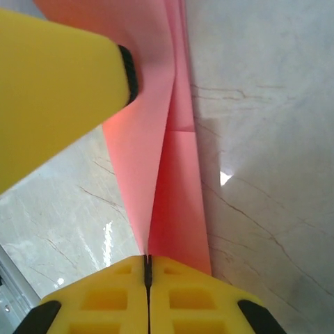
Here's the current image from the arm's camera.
### How much farther forward along the tool axis is the paper plane at (179, 180) than the fingertips (millimetres)?
6 mm.

### Estimate the left/right move needed to align the gripper with the paper plane at (179, 180). Use millimetres.
Right 9 mm.

